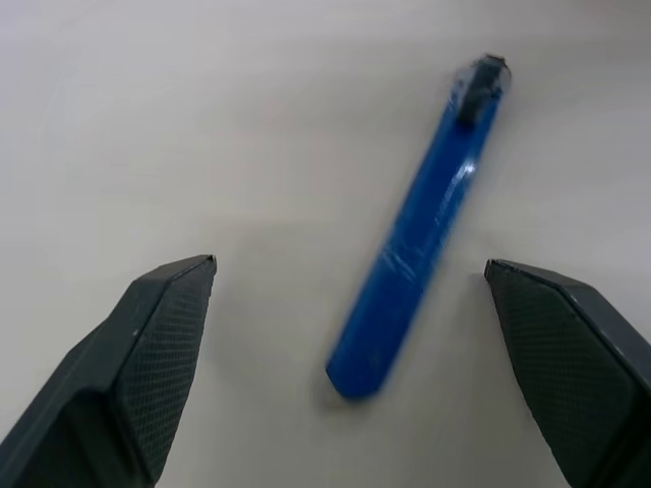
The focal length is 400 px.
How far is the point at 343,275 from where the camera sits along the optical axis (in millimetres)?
107

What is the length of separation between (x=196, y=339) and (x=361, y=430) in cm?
4.2

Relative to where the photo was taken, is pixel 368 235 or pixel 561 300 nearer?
pixel 561 300

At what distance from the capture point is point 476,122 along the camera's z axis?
11.5cm

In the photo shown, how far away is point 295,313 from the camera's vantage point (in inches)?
4.05

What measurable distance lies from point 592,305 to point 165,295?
0.074 m

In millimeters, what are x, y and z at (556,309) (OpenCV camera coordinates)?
(42, 12, 71)

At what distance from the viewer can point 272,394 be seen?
0.094m

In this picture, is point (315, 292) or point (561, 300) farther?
point (315, 292)

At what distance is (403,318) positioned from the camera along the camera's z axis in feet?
0.321

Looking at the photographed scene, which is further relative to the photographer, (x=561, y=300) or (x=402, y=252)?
(x=402, y=252)

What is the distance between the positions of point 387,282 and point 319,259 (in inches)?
0.79

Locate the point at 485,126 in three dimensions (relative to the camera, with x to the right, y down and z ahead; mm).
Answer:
(46, -35, 115)

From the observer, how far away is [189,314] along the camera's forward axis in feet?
0.270

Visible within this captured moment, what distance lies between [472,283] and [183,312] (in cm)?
7.0

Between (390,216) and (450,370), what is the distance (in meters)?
0.044

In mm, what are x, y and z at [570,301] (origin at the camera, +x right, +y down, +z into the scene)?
(42, 10, 68)

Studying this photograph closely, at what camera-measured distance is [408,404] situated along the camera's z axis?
92mm

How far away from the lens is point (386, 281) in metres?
0.101

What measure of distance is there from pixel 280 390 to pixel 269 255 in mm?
37

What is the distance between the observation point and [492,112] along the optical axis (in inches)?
4.62
